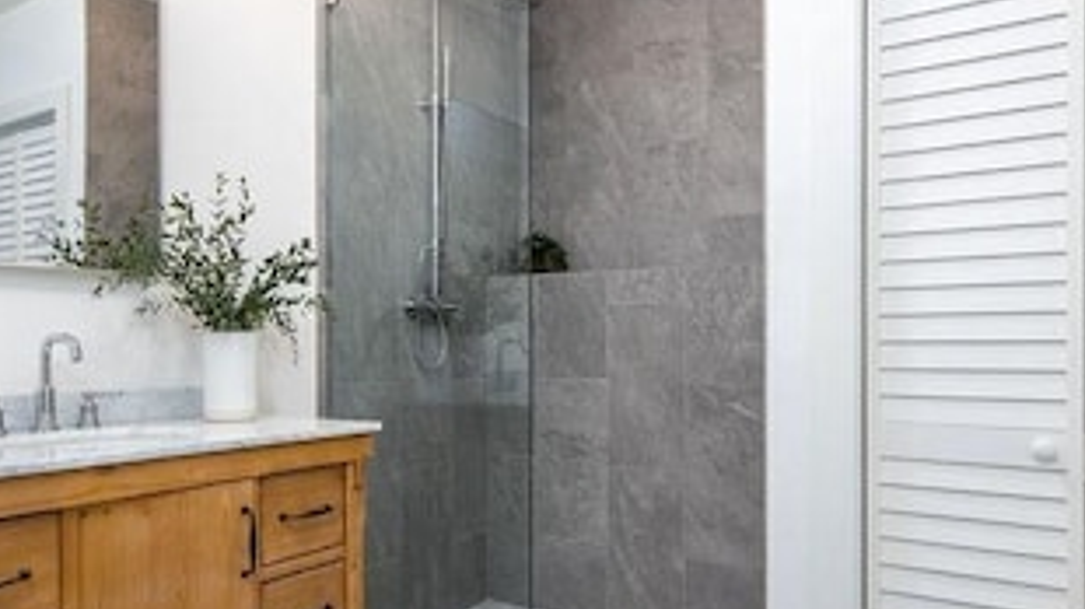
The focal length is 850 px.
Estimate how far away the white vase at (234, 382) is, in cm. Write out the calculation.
Edges: (229, 331), (231, 422)
Actual span ≈ 22.6 cm
Apparent span = √((231 − 229)² + (422 − 331)²) = 91 px
Depth = focal length × actual span / apparent span = 850 × 22.6 / 91 = 211.1 cm
